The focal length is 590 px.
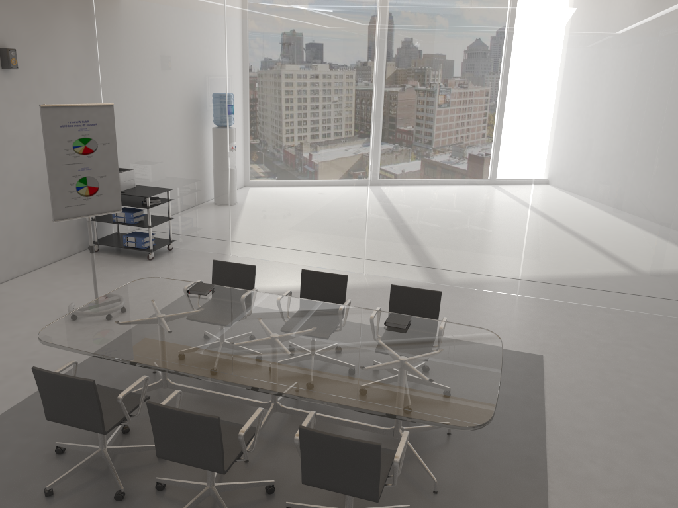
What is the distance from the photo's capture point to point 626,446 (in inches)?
165

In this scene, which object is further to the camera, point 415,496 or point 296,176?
point 296,176

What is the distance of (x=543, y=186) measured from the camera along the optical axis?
21.3 feet

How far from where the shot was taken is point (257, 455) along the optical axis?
155 inches

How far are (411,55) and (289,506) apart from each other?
4.94m

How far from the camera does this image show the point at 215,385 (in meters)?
4.76

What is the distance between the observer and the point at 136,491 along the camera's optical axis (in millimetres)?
3562

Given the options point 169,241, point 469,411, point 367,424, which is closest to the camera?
point 469,411

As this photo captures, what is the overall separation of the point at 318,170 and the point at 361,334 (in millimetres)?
3528

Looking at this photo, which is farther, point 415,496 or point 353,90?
point 353,90

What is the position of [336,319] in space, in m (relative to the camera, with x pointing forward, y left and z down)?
(4.33, 0.02, 0.49)

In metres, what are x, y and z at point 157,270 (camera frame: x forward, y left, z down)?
(7.28, 2.25, 0.21)

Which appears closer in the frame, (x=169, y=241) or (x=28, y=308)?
(x=28, y=308)

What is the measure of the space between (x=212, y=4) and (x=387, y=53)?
2.22 meters

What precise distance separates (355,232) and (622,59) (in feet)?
11.3

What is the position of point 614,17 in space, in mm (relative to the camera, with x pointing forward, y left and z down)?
(5832, -2739, -2351)

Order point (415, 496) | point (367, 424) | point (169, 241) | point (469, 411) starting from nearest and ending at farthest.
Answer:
1. point (469, 411)
2. point (415, 496)
3. point (367, 424)
4. point (169, 241)

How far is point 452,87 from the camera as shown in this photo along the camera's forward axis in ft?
21.3

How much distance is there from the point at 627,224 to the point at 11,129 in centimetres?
687

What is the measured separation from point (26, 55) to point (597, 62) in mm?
6212

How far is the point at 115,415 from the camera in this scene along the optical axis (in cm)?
358

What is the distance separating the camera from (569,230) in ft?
21.5

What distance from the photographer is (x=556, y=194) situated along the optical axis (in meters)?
6.48
